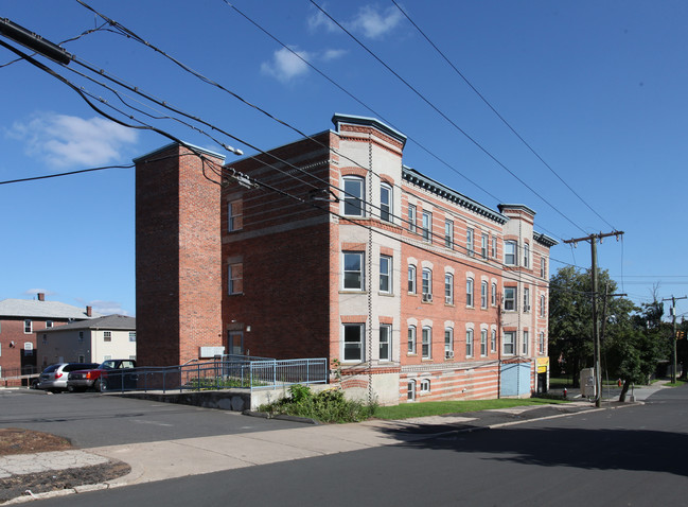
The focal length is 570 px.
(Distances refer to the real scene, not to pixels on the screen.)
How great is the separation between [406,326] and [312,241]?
713cm

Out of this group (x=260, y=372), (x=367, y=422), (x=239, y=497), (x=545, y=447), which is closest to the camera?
(x=239, y=497)

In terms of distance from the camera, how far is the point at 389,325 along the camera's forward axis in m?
24.7

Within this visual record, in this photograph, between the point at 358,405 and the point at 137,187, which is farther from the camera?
the point at 137,187

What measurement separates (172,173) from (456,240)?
52.3 ft

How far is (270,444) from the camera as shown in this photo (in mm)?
12914

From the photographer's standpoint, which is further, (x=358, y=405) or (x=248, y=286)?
(x=248, y=286)

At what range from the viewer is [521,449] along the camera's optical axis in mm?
13859

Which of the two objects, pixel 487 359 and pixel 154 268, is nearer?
pixel 154 268

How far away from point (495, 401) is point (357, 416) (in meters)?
15.1

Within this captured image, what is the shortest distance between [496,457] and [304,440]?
448cm

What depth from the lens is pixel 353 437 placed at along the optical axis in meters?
14.7

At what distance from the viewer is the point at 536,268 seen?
42500 mm

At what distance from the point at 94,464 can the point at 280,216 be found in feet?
54.5

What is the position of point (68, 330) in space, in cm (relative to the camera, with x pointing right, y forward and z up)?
(-2431, 5041, -678)

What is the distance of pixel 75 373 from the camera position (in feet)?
90.1

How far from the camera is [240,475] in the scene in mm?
9750

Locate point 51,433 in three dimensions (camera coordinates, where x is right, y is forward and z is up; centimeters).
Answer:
(-662, 1294, -407)

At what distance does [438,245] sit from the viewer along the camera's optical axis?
31.1 metres

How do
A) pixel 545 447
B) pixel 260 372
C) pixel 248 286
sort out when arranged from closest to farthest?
pixel 545 447, pixel 260 372, pixel 248 286

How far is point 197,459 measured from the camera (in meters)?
10.9

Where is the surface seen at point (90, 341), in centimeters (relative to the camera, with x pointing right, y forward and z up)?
(-2129, 4803, -735)

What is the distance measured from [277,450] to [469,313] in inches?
921
